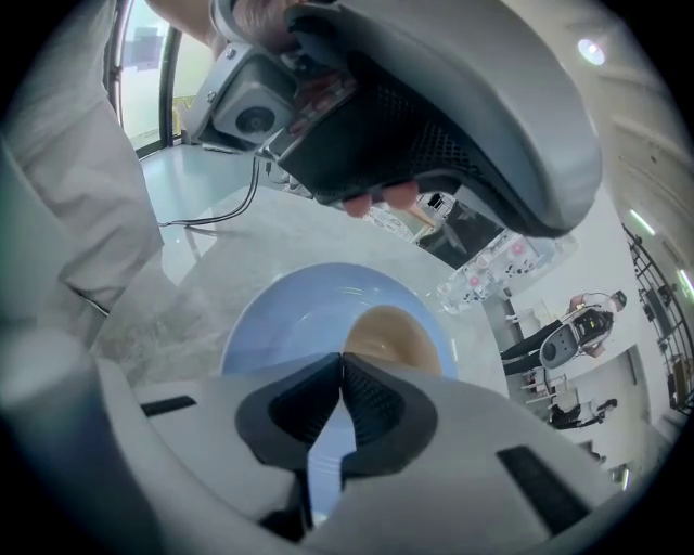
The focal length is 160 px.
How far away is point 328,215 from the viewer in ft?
1.042

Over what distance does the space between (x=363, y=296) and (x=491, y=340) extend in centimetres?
35.8

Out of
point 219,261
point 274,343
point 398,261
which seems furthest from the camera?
point 398,261

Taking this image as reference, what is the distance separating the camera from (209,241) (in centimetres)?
18.4

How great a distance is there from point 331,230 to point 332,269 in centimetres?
12.4

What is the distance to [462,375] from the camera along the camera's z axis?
0.208 meters

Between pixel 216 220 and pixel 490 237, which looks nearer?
pixel 216 220

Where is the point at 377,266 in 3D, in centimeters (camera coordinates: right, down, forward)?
(5.8, -1.1, 28.4)

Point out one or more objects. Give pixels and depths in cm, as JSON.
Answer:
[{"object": "plate", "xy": [287, 320], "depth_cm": 16.1}]

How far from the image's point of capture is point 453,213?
0.931 metres

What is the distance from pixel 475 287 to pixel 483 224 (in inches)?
41.14

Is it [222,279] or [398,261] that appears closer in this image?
[222,279]

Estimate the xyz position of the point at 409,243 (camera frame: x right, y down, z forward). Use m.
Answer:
(0.158, -0.071, 0.383)

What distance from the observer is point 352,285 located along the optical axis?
0.210m

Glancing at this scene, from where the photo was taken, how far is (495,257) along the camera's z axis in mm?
201

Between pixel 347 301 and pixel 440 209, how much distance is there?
4.524 metres

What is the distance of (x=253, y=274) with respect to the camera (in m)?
0.184

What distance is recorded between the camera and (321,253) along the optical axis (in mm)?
250
